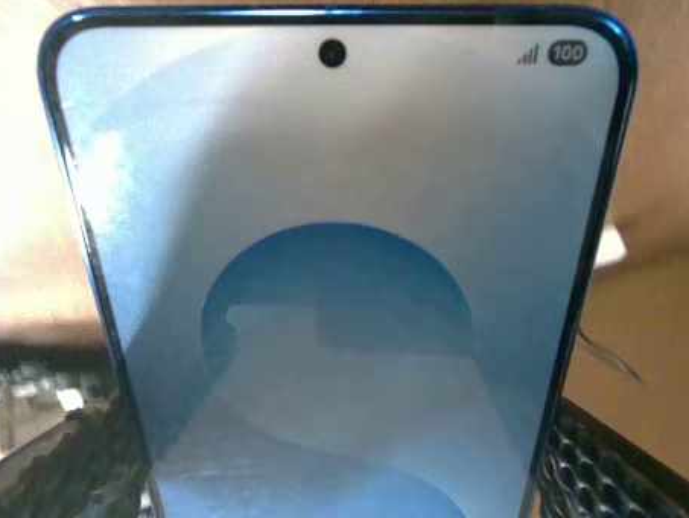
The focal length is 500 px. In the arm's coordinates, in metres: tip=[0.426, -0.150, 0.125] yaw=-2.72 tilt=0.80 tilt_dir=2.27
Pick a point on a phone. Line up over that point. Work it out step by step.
Phone: pixel (338, 162)
Spot straight below the gripper: (346, 419)
Gap right in the image ≈ 0.007 m
Gap up in the image ≈ 0.043 m
Image right, in the arm's axes = (cos(yaw), sin(yaw)) = (cos(-2.72), sin(-2.72)) = (-0.912, -0.409)
Image up, in the arm's axes = (-sin(yaw), cos(yaw)) = (0.409, -0.912)
Move = gap right × image right + gap up × image up = 0.007 × (-0.912, -0.409) + 0.043 × (0.409, -0.912) = (0.011, -0.042) m
Target = tip + move = (0.426, -0.150) + (0.011, -0.042) = (0.437, -0.192) m
Distance to move = √(0.011² + (-0.042)²) = 0.043 m
Lined up before moving (within 0.02 m)? 0.043 ≥ 0.02, so no
